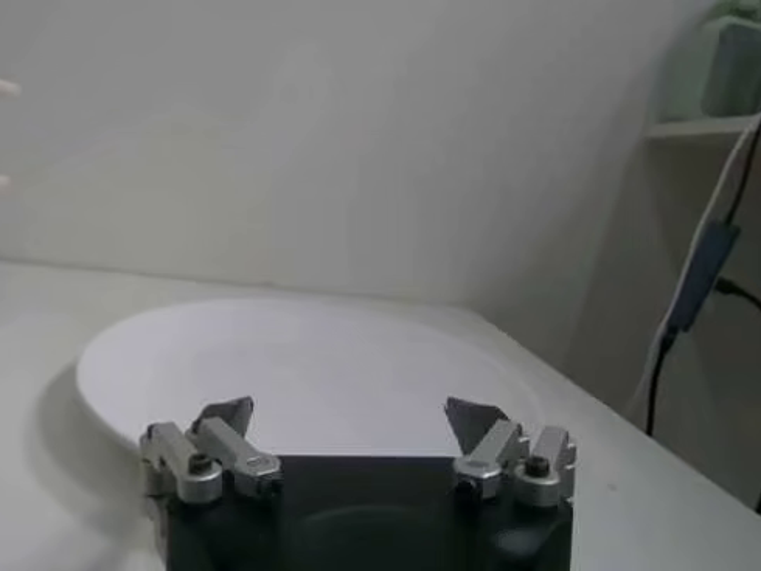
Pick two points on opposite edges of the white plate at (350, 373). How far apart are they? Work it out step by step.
True span ≈ 30.9 cm
Opposite edges: (78, 369), (523, 385)
Apparent span = sqrt((523 - 78)^2 + (385 - 369)^2) = 445 px
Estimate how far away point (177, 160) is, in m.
0.617
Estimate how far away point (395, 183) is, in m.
0.658
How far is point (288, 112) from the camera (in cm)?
61.8
